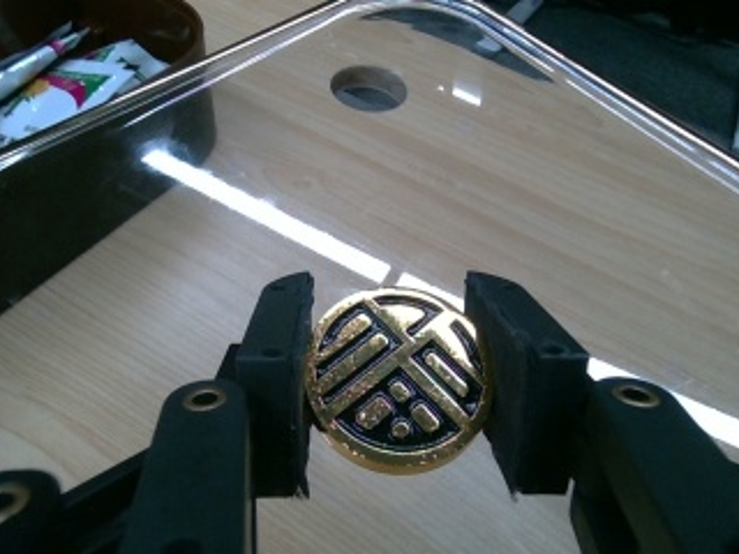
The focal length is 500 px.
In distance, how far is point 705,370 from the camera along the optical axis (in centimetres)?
23.8

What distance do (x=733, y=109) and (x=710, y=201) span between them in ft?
5.344

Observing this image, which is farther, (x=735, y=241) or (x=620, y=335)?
(x=735, y=241)

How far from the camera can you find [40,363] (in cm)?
19.6

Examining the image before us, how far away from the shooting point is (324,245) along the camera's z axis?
250mm

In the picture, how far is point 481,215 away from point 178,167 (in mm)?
162

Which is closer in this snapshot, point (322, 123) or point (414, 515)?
point (414, 515)

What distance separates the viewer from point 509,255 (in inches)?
10.33

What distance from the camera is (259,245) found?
244mm

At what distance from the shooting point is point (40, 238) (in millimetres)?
203

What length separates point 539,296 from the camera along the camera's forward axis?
0.818 feet

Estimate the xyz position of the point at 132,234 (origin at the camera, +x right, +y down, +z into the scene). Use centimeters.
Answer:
(-11.5, -2.1, 23.8)

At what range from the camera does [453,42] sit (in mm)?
371

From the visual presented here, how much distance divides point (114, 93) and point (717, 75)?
200.0 centimetres

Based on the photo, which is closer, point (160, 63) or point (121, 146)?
point (121, 146)

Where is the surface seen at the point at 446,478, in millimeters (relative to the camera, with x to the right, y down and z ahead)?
(30, 78, 194)

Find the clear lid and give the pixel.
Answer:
(573, 197)

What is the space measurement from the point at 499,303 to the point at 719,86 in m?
1.993
